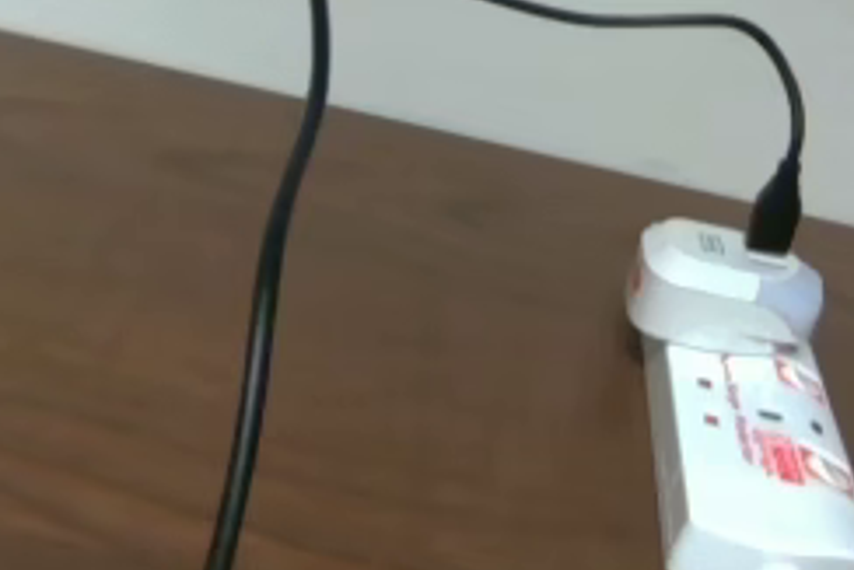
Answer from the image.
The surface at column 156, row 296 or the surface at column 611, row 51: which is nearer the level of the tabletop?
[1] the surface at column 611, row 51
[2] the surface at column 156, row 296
[2] the surface at column 156, row 296
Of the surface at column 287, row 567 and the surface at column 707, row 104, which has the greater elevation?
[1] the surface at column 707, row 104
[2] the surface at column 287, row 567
[1] the surface at column 707, row 104
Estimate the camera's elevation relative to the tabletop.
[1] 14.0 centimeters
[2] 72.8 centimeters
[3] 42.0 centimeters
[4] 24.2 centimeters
[4] 24.2 centimeters
